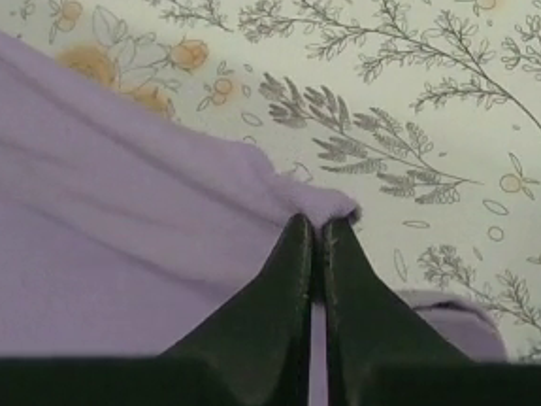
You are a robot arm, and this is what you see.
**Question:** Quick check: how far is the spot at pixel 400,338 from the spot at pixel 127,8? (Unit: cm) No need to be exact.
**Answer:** Somewhere around 32 cm.

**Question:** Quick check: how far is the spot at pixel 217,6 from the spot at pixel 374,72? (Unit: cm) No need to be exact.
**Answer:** Somewhere around 9 cm.

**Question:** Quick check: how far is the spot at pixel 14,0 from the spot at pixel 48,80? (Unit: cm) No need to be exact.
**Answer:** Somewhere around 7 cm.

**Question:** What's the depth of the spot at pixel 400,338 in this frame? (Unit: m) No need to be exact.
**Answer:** Roughly 0.09 m.

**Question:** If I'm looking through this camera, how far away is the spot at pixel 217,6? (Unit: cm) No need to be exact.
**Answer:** I'd say 37 cm.

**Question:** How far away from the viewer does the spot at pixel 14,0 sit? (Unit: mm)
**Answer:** Depth: 395 mm.

